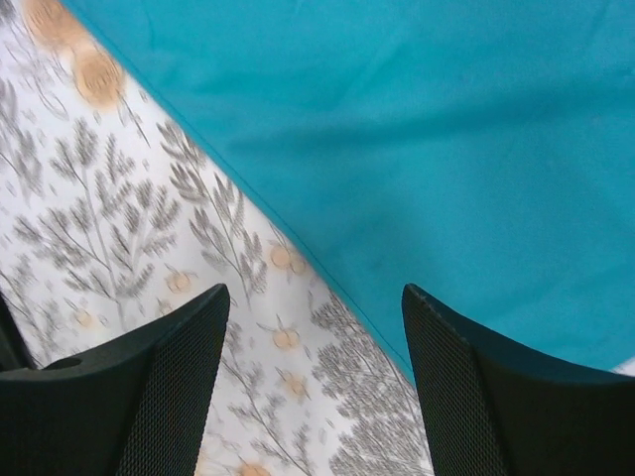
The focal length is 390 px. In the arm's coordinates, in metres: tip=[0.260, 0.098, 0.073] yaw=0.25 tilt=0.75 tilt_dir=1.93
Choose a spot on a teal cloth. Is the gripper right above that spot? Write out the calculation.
Teal cloth: pixel (442, 146)
Spot straight below the gripper: (326, 264)
Offset right in the picture ≈ 0.056 m
Offset up in the picture ≈ 0.060 m
Picture right, in the arm's axes = (cos(yaw), sin(yaw)) = (cos(0.25), sin(0.25)) = (0.969, 0.247)
Picture up, in the arm's axes = (-sin(yaw), cos(yaw)) = (-0.247, 0.969)
Move = offset right * picture right + offset up * picture up = 0.056 * (0.969, 0.247) + 0.060 * (-0.247, 0.969) = (0.039, 0.072) m
Goal = tip + move = (0.260, 0.098) + (0.039, 0.072) = (0.299, 0.170) m
Length of the move = sqrt(0.039^2 + 0.072^2) = 0.082 m
Lined up (within 0.02 m)? 0.082 >= 0.02, so no
